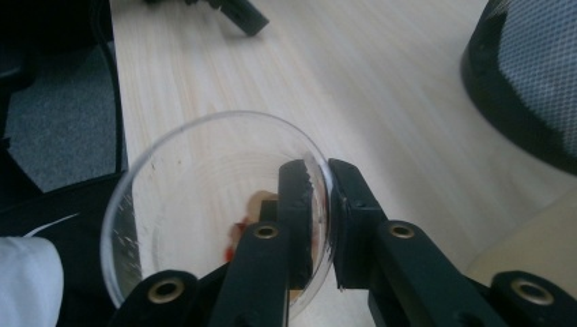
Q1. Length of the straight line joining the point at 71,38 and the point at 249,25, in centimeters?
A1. About 88.7 centimeters apart.

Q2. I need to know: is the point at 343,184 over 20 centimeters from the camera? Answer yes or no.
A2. No

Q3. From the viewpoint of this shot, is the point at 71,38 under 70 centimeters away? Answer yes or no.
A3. No

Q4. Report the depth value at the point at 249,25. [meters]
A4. It's roughly 0.272 meters from the lens.

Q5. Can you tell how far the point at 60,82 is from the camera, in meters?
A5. Estimated at 1.108 meters.

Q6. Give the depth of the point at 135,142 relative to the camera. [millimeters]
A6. Estimated at 218 millimeters.

